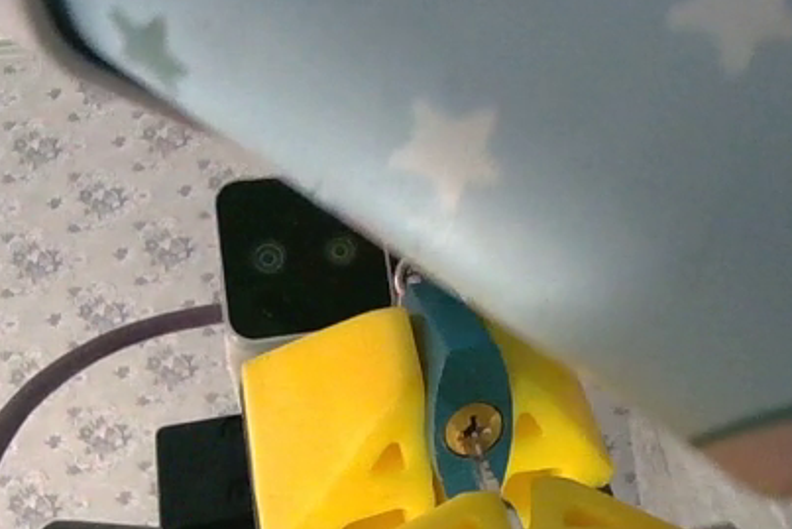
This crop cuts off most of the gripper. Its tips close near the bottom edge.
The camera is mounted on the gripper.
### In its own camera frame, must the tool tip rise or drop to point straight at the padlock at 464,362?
Should be up.

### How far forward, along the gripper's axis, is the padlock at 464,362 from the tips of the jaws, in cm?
1.5 centimeters or so.

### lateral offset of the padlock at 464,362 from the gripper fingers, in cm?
It's 0.7 centimeters to the left.

